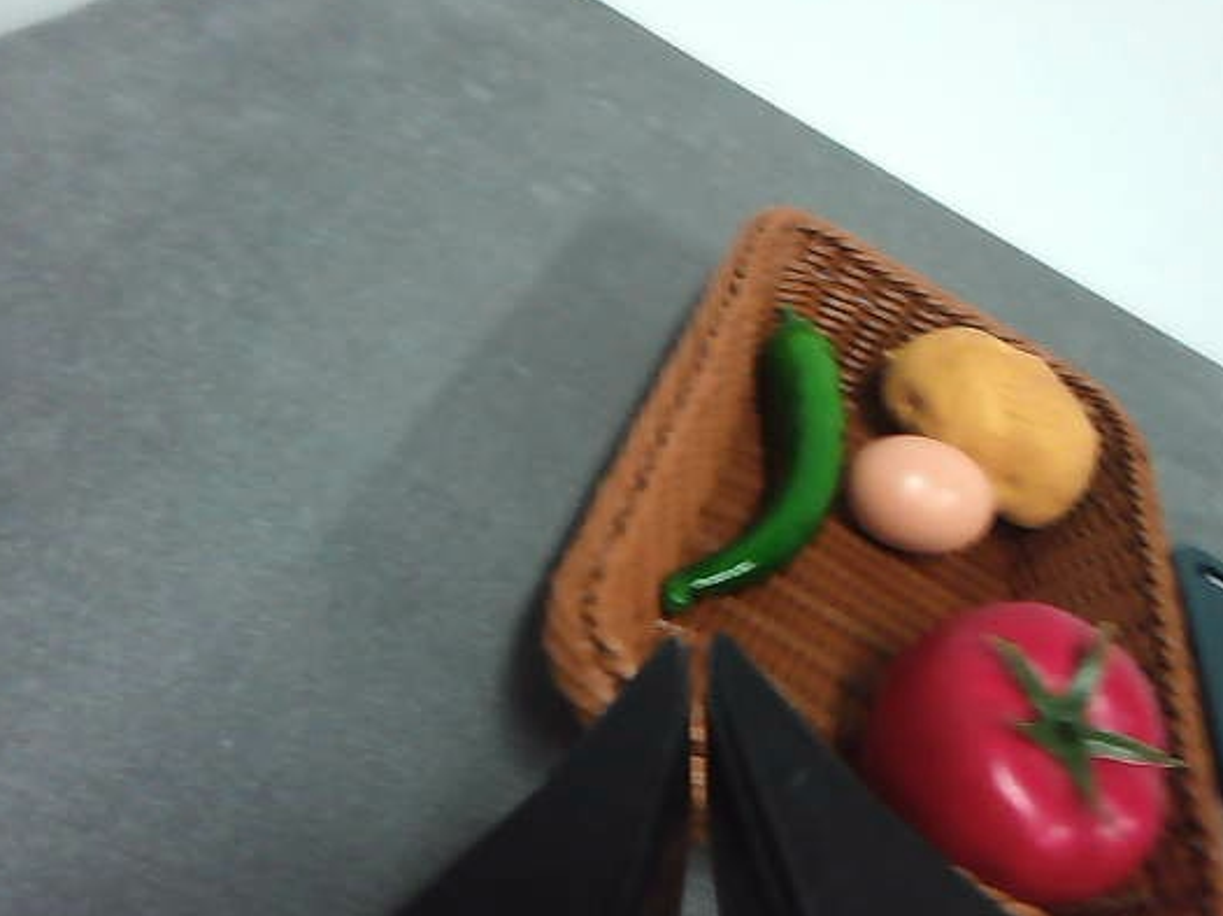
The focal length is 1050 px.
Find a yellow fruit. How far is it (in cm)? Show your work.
Position in the image: (963, 389)
Edge pixels: (911, 339), (1084, 492)
Span in the image = sqrt((1084 - 911)**2 + (492 - 339)**2) = 231 px
Real span ~ 9.2 cm
Distance from the camera = focal length * real span / span in the image = 1050 * 9.2 / 231 = 41.8 cm
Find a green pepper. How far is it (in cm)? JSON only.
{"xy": [803, 380], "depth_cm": 40.4}
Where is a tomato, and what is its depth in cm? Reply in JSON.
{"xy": [1040, 807], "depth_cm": 26.2}
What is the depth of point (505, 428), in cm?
36.7
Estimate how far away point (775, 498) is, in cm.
36.2
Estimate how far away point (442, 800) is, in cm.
26.2
